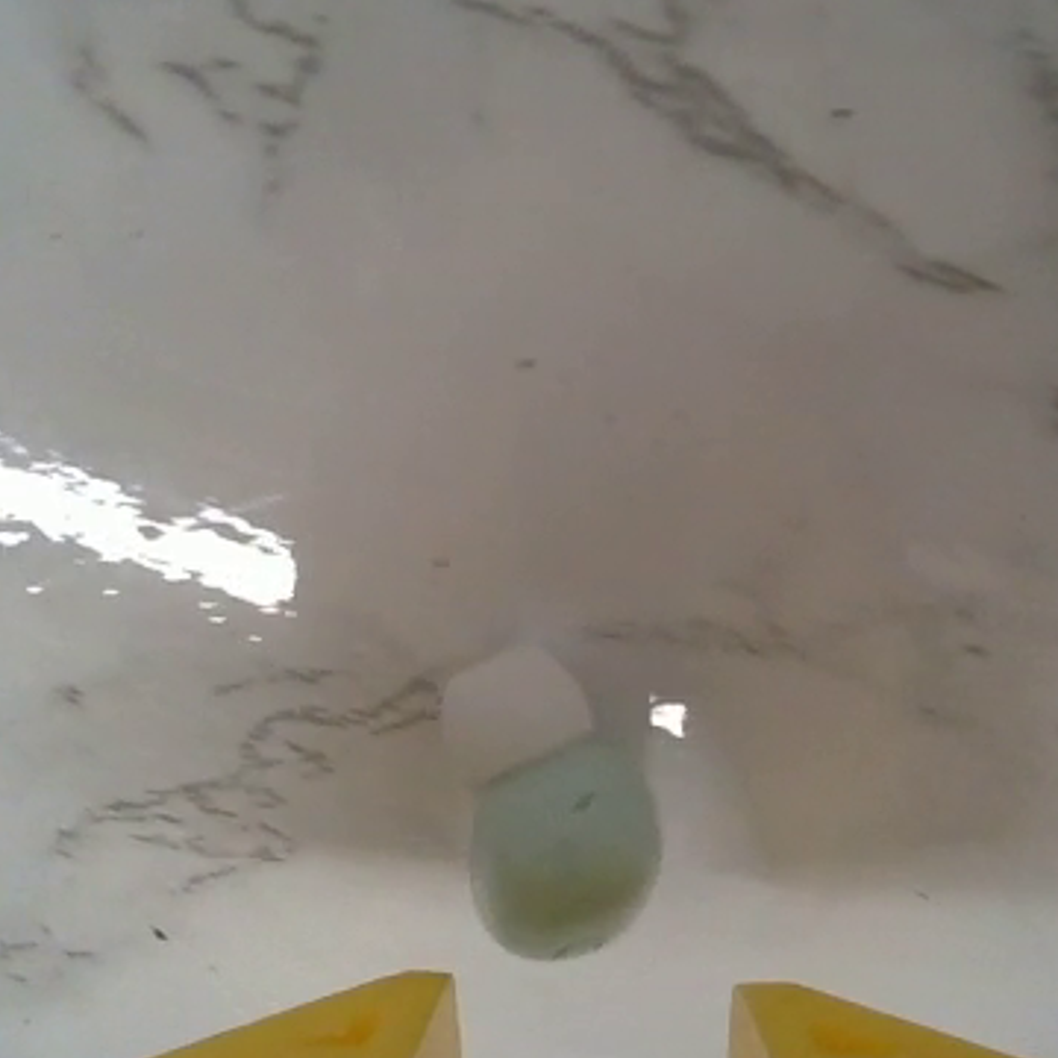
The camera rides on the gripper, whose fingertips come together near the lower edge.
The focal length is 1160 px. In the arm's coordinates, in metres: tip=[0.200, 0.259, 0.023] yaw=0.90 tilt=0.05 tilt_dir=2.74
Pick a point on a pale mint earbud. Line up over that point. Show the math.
Pale mint earbud: at (568, 841)
Spot straight below the gripper: (597, 965)
Error right in the image ~ -0.002 m
Error up in the image ~ 0.011 m
Image right, in the arm's axes = (cos(yaw), sin(yaw)) = (cos(0.90), sin(0.90)) = (0.622, 0.783)
Image up, in the arm's axes = (-sin(yaw), cos(yaw)) = (-0.783, 0.622)
Move = error right * image right + error up * image up = -0.002 * (0.622, 0.783) + 0.011 * (-0.783, 0.622) = (-0.010, 0.005) m
New position = tip + move = (0.200, 0.259) + (-0.010, 0.005) = (0.190, 0.264) m
Length of the move = sqrt((-0.010)**2 + 0.005**2) = 0.011 m
Already lined up (within 0.02 m)? 0.011 < 0.02, so yes
